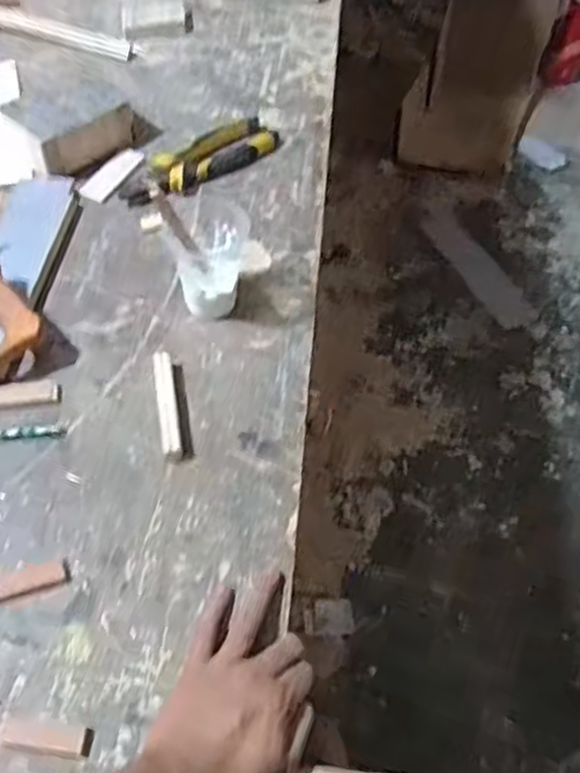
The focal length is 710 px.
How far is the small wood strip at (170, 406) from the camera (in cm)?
59.1
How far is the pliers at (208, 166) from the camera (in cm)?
75.4
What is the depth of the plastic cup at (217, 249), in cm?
63.6
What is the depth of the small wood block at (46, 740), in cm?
46.6
